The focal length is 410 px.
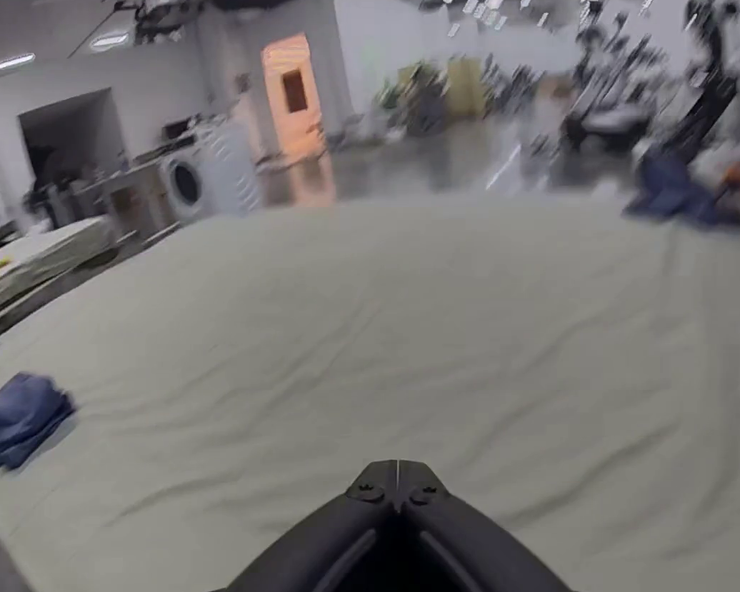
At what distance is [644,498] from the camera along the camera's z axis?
244mm

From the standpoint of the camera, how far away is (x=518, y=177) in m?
3.165

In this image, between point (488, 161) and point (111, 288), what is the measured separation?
12.382 feet

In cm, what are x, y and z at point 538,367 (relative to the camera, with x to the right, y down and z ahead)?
(18.2, 7.8, 41.1)

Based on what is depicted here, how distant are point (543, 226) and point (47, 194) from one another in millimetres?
6853

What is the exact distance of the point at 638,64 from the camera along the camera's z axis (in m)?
2.885

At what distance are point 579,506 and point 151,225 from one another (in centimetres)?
417.4

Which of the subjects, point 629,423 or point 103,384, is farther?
point 103,384

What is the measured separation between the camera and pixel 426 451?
34.6 centimetres

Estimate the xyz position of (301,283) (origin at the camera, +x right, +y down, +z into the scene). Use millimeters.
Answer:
(-127, -24, 741)

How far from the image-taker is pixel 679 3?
3280 mm

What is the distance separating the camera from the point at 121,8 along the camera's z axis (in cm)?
512.5

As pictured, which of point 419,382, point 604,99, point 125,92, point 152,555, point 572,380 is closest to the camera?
point 152,555

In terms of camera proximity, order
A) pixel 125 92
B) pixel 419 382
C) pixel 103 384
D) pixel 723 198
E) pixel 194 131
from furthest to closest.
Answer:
pixel 125 92, pixel 194 131, pixel 723 198, pixel 103 384, pixel 419 382

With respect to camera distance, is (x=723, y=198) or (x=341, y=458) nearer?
(x=341, y=458)

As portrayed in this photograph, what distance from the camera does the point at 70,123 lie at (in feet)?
18.734

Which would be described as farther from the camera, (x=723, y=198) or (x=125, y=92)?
(x=125, y=92)

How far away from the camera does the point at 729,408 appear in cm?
28.2

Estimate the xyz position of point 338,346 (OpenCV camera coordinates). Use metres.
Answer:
(-0.041, 0.066, 0.528)

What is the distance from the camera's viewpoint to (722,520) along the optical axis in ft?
0.650

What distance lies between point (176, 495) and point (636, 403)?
18.04 inches

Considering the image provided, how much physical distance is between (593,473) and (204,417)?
41.1cm

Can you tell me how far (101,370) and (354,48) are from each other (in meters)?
7.299
